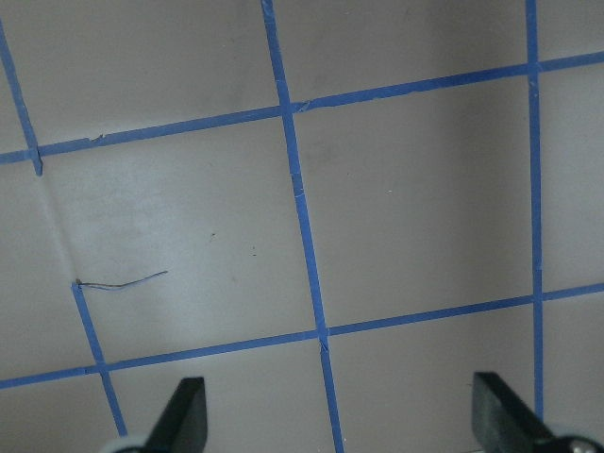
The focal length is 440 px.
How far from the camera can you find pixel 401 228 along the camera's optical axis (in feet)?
1.492

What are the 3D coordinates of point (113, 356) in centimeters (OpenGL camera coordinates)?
(-20.9, -14.3, -48.2)

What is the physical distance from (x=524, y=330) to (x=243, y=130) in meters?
0.376

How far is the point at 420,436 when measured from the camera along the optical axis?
20.59 inches

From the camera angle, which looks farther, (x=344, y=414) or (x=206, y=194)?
(x=344, y=414)

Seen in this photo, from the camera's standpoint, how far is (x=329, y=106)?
1.378 ft

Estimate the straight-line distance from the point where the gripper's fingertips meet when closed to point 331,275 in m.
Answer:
0.306

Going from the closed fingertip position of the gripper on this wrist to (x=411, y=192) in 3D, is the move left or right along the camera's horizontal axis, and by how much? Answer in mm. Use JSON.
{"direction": "right", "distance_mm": 98}

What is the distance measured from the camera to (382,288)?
1.546ft

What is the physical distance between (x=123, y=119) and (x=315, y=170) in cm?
19.0

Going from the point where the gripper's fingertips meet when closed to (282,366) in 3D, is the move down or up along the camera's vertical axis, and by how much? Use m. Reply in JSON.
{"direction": "down", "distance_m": 0.099}

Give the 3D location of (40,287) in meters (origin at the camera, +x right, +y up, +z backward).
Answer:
(-0.276, -0.064, -0.459)

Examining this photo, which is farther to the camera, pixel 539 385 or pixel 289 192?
pixel 539 385

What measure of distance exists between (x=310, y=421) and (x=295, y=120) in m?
0.342

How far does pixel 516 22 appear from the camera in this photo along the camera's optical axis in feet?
1.331

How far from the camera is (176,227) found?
0.447 metres

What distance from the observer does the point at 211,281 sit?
1.519ft

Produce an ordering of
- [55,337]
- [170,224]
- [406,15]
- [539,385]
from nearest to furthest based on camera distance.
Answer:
[406,15], [170,224], [55,337], [539,385]

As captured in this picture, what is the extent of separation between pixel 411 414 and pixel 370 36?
41.6 centimetres

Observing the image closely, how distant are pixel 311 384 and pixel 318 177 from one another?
0.777 ft

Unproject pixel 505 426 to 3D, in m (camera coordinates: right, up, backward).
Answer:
(0.056, -0.055, -0.121)

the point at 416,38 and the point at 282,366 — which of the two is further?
the point at 282,366

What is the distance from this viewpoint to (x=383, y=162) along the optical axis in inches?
17.16

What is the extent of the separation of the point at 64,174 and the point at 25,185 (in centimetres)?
4.2

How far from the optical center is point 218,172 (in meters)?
0.433

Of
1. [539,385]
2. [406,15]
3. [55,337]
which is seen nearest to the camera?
[406,15]

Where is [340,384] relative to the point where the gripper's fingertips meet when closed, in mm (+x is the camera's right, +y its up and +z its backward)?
(30, -123, -341)
